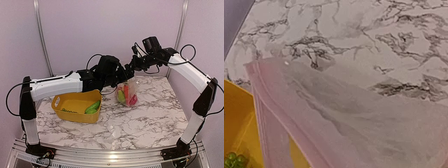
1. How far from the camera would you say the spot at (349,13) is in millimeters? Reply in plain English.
From the lens, the spot at (349,13) is about 545 millimeters away.
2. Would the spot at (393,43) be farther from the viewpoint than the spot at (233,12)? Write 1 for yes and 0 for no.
0
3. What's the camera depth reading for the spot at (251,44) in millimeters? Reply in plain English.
The depth at the spot at (251,44) is 678 millimeters.
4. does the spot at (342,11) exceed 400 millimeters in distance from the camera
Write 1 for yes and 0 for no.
1
